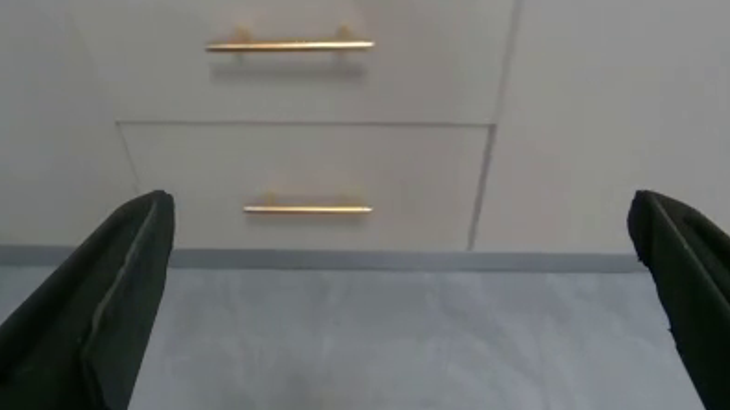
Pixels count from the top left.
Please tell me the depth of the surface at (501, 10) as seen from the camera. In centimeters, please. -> 54 cm.
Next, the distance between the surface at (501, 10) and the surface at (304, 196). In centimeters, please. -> 33 cm.
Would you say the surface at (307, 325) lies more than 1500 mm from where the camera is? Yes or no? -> No.
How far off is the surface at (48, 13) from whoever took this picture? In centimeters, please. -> 55 cm.
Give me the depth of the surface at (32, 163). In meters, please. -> 0.70 m.
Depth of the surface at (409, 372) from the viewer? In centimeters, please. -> 73 cm.
